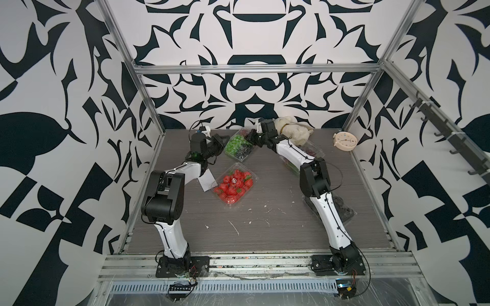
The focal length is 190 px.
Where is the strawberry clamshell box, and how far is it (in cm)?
(239, 181), 91.4 cm
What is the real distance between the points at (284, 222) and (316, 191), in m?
0.276
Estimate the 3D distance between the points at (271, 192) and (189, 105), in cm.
67.7
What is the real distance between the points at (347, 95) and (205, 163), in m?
0.881
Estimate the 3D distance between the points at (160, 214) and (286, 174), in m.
0.691
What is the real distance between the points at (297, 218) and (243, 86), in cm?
72.0
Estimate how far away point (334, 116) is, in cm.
120.3
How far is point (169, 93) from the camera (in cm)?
107.0
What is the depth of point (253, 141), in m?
0.977
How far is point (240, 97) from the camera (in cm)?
109.5
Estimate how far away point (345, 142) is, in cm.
113.5
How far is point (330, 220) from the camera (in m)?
0.676
